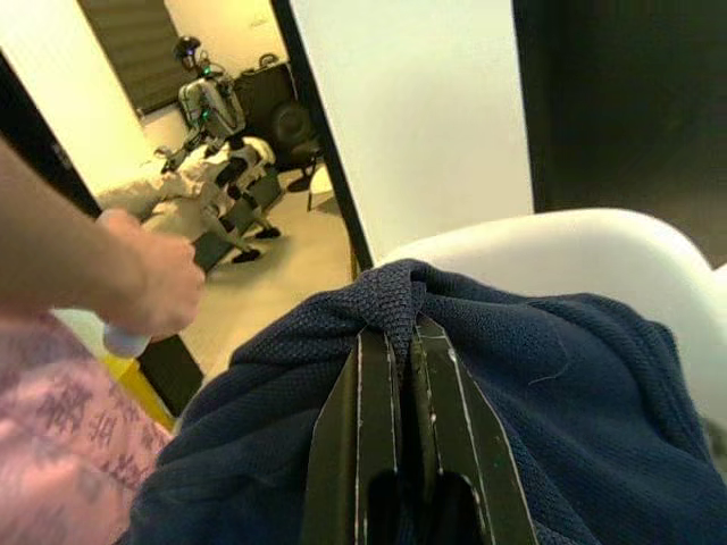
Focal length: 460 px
Given the spot at (514, 411) and the spot at (382, 223), the farther one from the lens is the spot at (382, 223).
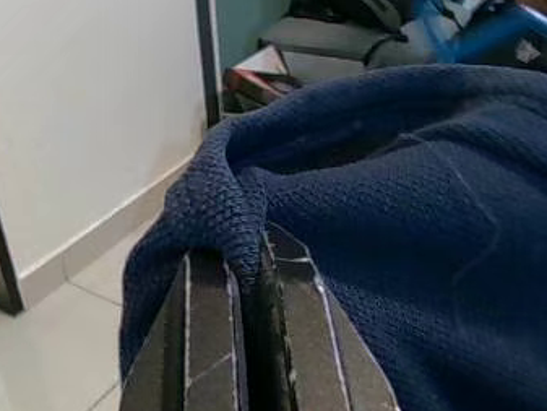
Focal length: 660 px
Given the spot at (270, 177) and the spot at (158, 341), the farther one from the lens is the spot at (270, 177).
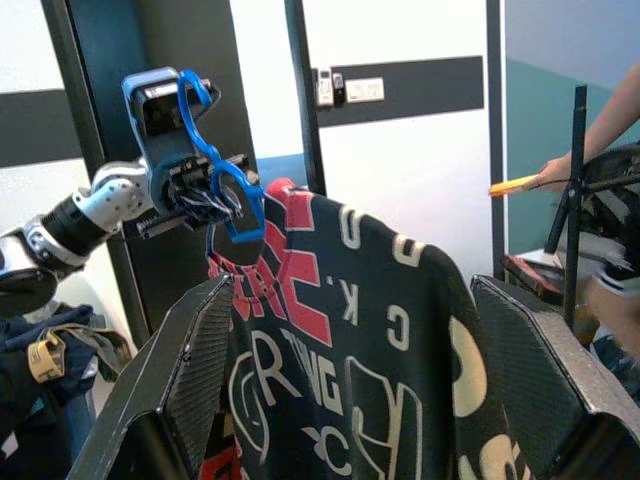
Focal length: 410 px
Given the spot at (168, 167) and the spot at (508, 387), the farther one from the lens is the spot at (168, 167).
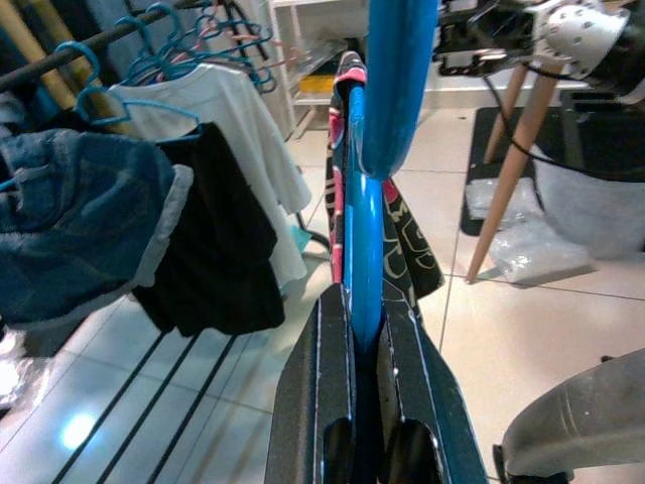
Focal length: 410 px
Given the spot at (27, 266) and the spot at (459, 438), the farther one from the lens is the spot at (27, 266).
